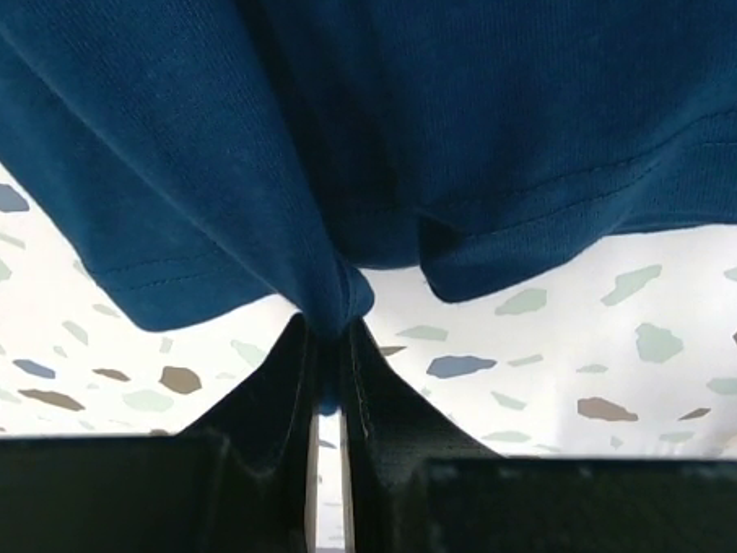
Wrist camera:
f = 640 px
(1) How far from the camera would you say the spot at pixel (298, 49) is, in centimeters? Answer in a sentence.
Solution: The estimated depth of the spot at pixel (298, 49) from the camera is 11.2 centimeters.
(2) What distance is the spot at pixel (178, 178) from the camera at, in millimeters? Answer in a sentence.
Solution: The camera sees the spot at pixel (178, 178) at a depth of 106 millimeters.
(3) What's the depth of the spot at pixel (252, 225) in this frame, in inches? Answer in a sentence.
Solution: From where the picture was taken, the spot at pixel (252, 225) is about 4.5 inches away.
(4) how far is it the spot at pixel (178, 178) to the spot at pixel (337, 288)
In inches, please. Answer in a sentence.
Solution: The Euclidean distance from the spot at pixel (178, 178) to the spot at pixel (337, 288) measures 1.6 inches.
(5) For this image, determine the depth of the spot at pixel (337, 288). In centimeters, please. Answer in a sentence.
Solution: The spot at pixel (337, 288) has a depth from the camera of 12.9 centimeters.
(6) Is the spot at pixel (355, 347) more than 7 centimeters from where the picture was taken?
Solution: yes
